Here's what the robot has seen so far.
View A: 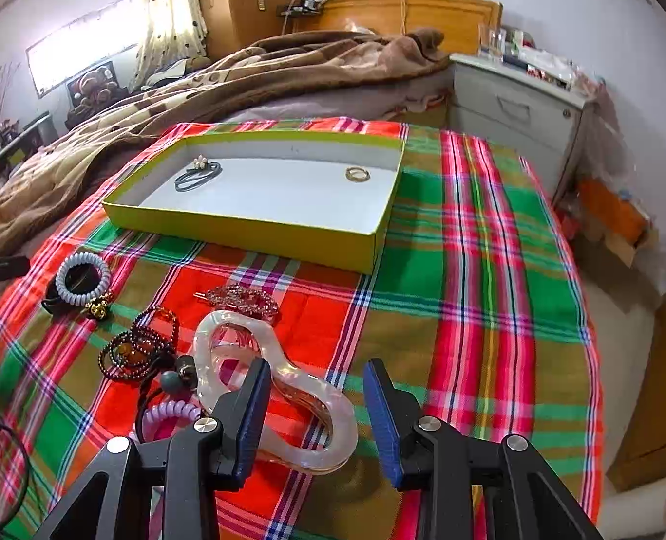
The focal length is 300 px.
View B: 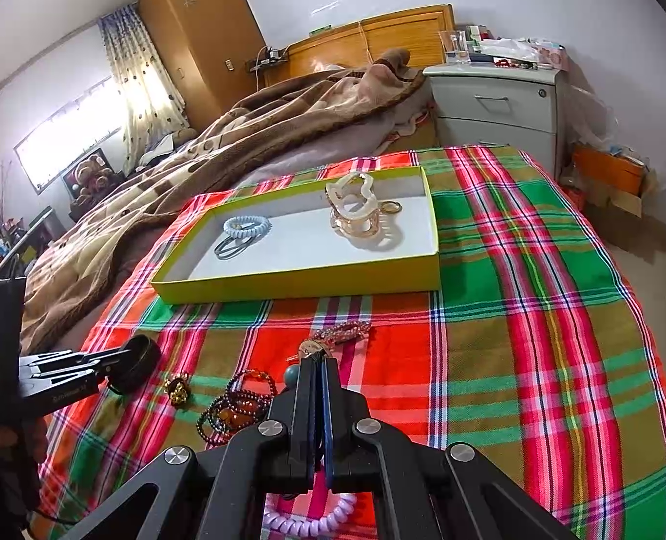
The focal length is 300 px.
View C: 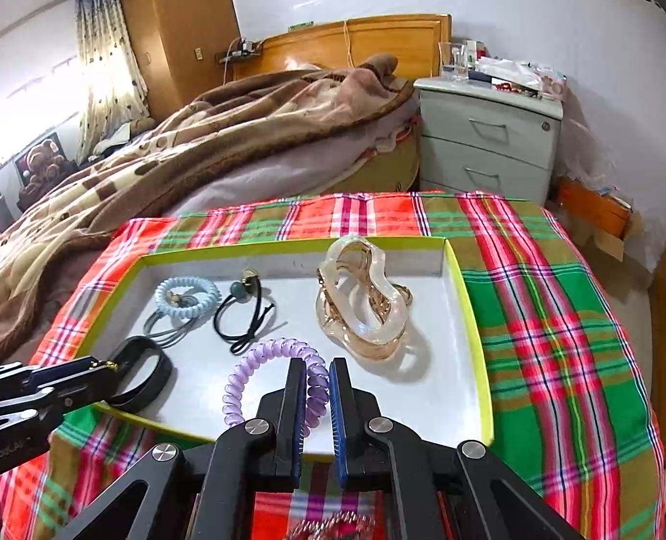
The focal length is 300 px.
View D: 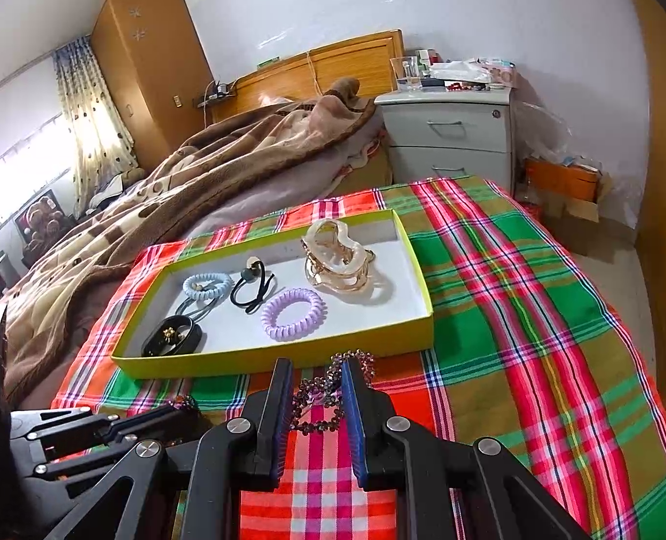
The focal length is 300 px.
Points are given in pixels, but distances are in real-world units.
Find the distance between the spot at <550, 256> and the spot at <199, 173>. Looks like 108.7 cm.
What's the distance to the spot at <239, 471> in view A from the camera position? I'd estimate 6.0 cm.
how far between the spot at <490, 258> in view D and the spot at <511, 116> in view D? approx 65.8 cm
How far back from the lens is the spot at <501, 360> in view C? Maybe 16.4 cm.
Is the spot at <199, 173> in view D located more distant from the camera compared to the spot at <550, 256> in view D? yes
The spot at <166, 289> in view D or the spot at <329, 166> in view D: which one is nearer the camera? The spot at <166, 289> in view D is the nearer one.
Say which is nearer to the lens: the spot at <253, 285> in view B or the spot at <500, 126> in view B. The spot at <253, 285> in view B is in front.
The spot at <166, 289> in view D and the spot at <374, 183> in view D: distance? Close to 73.5 cm.
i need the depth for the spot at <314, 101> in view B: 105.7 cm.
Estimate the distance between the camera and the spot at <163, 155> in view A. About 30.7 cm.
